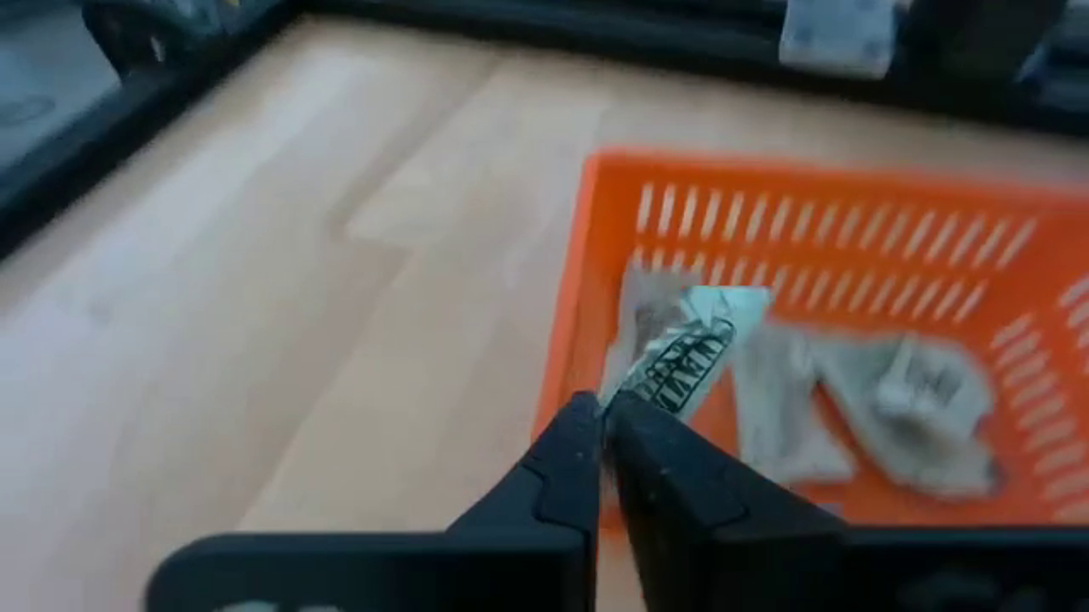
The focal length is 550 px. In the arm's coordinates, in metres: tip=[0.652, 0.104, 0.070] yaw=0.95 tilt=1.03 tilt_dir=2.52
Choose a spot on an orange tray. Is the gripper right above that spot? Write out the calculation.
Orange tray: pixel (946, 257)
Going straight down, the gripper lands at: (586, 512)
Offset right in the picture ≈ 0.111 m
Offset up in the picture ≈ 0.063 m
Picture right, in the arm's axes = (cos(yaw), sin(yaw)) = (cos(0.95), sin(0.95)) = (0.582, 0.813)
Picture up, in the arm's axes = (-sin(yaw), cos(yaw)) = (-0.813, 0.582)
Move = offset right · picture right + offset up · picture up = 0.111 · (0.582, 0.813) + 0.063 · (-0.813, 0.582) = (0.013, 0.127) m
New position = tip + move = (0.652, 0.104) + (0.013, 0.127) = (0.665, 0.231) m
Distance to move = √(0.013² + 0.127²) = 0.128 m
Lined up (within 0.02 m)? 0.128 ≥ 0.02, so no
